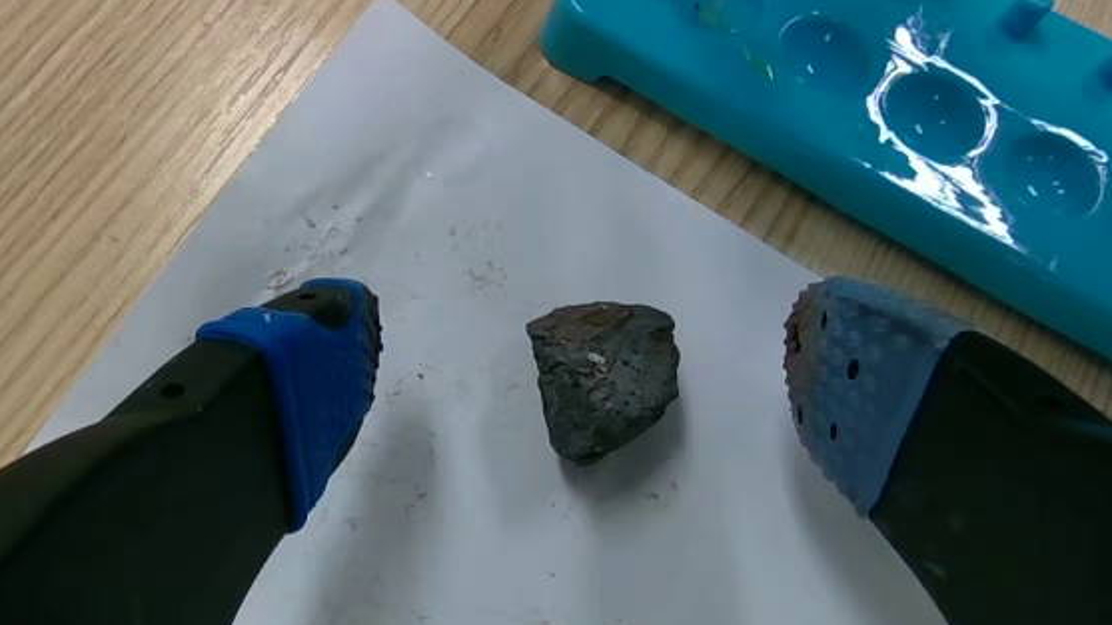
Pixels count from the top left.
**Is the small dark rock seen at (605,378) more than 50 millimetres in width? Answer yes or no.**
no

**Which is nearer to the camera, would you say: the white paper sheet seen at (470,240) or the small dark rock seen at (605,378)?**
the small dark rock

